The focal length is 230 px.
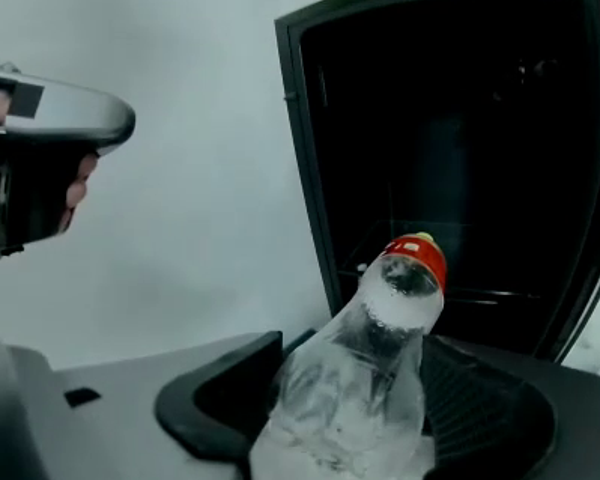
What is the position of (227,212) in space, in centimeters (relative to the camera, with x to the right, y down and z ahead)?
(-19.7, -7.2, 62.2)

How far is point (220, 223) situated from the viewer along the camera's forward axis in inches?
23.89

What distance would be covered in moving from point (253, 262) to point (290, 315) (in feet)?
0.944

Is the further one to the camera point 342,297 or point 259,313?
point 259,313

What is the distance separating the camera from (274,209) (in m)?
0.754

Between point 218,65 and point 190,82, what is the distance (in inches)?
4.07

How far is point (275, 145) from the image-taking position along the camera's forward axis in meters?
0.668

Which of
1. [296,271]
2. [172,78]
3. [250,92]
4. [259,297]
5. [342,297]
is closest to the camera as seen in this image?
[342,297]

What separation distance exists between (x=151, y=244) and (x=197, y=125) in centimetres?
29.4

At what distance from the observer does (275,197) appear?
0.751 meters

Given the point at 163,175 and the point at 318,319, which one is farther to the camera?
the point at 318,319

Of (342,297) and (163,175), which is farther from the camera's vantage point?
(163,175)

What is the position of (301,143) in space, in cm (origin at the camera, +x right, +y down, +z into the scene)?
(-0.1, -13.2, 30.0)

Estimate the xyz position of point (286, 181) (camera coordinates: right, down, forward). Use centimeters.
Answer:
(-4.5, -18.3, 70.7)

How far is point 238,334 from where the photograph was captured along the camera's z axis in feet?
2.215

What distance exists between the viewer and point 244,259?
0.678 meters

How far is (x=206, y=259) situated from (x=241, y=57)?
1.861 feet

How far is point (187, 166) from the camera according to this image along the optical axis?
0.518 m

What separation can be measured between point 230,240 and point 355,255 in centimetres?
37.5

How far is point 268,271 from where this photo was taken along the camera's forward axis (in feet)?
2.493

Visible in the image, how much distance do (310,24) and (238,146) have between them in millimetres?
437

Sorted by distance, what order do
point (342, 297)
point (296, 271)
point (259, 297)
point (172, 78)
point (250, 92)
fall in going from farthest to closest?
point (296, 271), point (259, 297), point (250, 92), point (172, 78), point (342, 297)

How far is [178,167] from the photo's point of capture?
1.644 ft
